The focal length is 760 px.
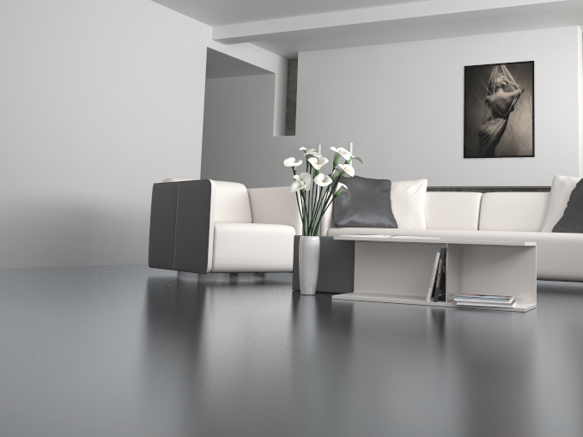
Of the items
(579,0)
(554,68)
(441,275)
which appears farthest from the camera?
(554,68)

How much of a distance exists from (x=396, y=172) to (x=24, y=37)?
4146 mm

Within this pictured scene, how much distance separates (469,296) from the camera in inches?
143

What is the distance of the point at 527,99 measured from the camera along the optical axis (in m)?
7.60

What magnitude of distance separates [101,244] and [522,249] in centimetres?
409

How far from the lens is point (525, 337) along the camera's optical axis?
2.55 metres

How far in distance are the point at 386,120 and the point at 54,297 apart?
546cm

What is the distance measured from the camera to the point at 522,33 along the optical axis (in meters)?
7.64

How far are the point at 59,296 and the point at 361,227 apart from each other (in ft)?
9.45

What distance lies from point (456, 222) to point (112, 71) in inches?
130

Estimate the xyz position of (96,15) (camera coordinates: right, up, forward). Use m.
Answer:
(-1.70, 1.77, 6.55)

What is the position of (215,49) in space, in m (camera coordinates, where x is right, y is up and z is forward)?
(-0.82, 1.83, 8.08)

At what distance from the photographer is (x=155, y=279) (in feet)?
16.6

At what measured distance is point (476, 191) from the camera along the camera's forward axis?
8.14m

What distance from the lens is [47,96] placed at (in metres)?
6.13

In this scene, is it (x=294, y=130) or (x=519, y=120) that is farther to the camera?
(x=294, y=130)

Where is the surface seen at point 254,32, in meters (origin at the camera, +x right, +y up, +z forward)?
(-0.39, 1.93, 7.73)

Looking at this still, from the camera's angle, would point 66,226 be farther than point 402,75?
No

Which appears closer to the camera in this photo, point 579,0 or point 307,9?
point 579,0

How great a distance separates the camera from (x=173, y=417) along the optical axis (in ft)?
4.50

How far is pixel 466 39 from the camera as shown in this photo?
313 inches

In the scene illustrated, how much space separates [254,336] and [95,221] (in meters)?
4.53

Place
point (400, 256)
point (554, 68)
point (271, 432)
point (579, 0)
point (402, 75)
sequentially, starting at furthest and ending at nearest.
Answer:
point (402, 75)
point (554, 68)
point (579, 0)
point (400, 256)
point (271, 432)
